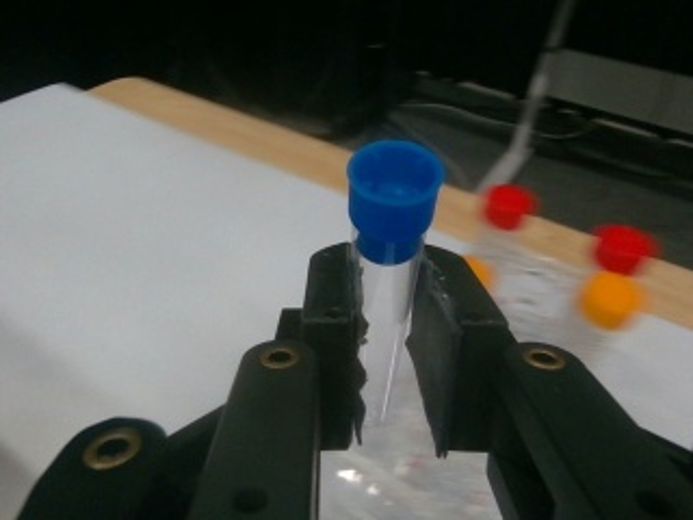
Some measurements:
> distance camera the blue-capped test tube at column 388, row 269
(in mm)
The depth is 82 mm.
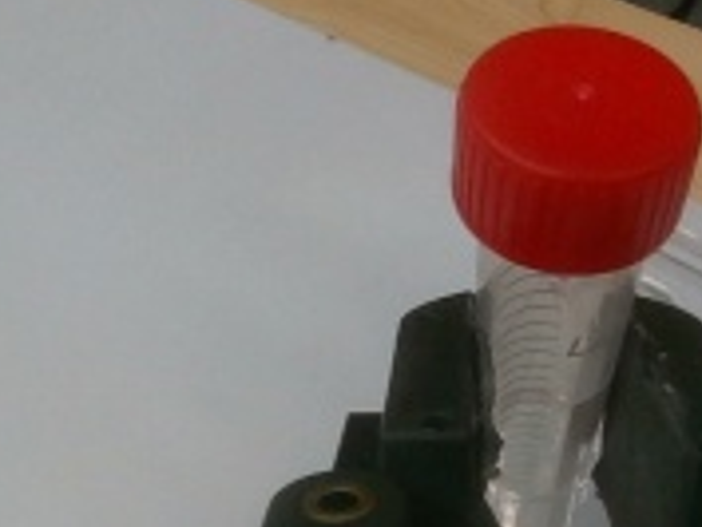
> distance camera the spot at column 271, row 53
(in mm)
The depth is 288 mm.
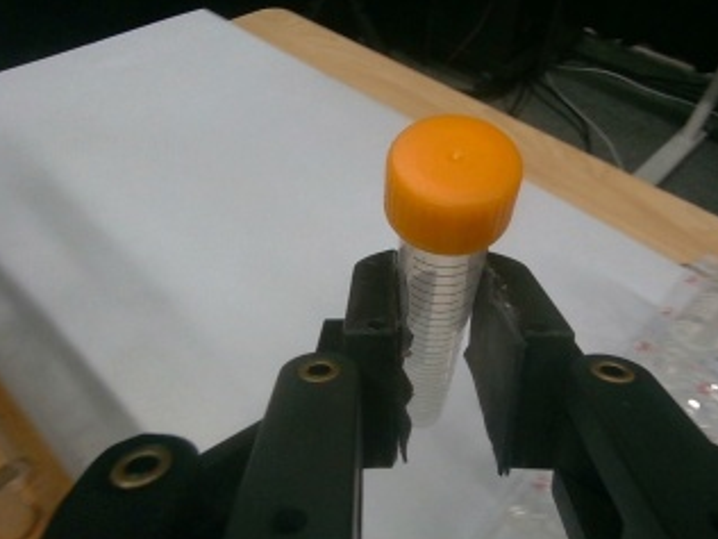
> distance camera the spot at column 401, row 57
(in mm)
The depth is 1563 mm.
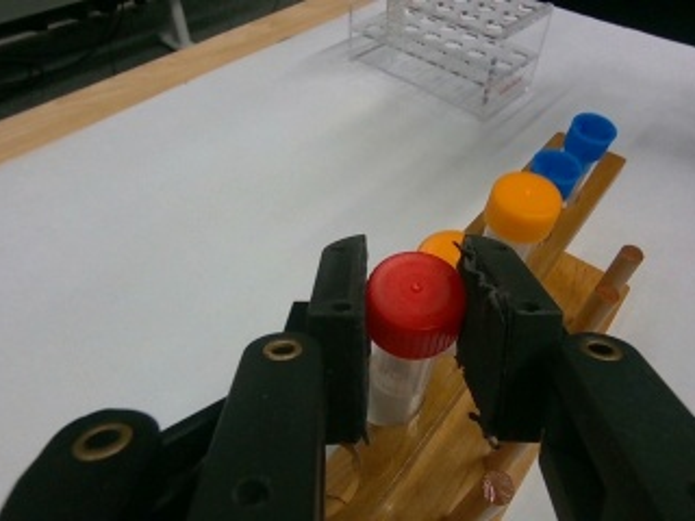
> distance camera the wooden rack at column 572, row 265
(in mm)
The depth is 263 mm.
